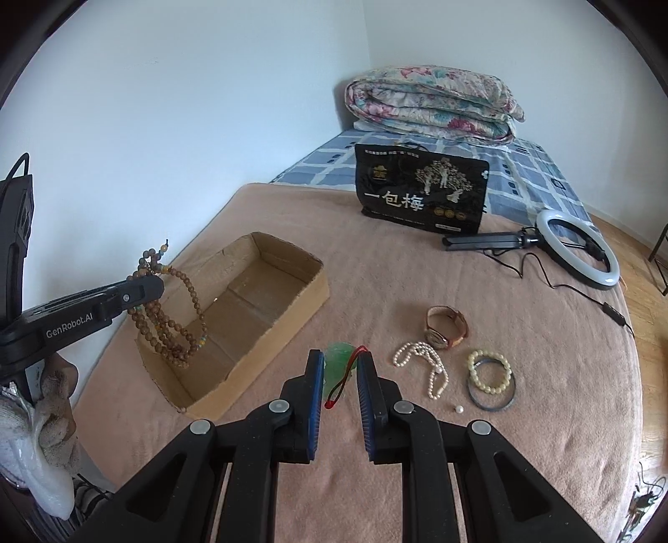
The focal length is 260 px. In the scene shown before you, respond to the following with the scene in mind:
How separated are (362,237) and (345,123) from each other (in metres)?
0.89

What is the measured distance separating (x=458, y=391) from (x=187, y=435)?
0.29m

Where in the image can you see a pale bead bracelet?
[491,372]

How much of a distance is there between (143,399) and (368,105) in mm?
1180

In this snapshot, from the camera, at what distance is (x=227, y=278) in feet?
1.32

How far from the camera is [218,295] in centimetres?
39.6

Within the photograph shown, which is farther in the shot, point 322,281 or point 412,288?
point 412,288

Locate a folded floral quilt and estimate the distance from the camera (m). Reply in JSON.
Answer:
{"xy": [434, 102], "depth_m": 0.768}

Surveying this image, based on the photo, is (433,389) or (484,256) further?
(484,256)

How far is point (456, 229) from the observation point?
419mm

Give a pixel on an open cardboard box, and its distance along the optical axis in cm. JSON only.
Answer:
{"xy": [292, 318], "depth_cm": 30.8}

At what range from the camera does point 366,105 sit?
0.86m

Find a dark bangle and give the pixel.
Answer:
(493, 401)

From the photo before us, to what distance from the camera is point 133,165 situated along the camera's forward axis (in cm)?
34.4

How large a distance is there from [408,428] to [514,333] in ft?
1.07

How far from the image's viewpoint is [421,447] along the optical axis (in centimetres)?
5.6

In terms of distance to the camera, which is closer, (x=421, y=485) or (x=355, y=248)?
(x=421, y=485)

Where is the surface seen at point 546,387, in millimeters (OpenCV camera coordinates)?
(274, 127, 232)

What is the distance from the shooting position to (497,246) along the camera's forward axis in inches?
15.37

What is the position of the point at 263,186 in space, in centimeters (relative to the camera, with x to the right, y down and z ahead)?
(-18.9, -27.1, 61.8)

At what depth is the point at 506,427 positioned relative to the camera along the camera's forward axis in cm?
21.7

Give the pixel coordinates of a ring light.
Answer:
[578,255]

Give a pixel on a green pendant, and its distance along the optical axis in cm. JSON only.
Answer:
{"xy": [340, 359], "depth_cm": 13.0}
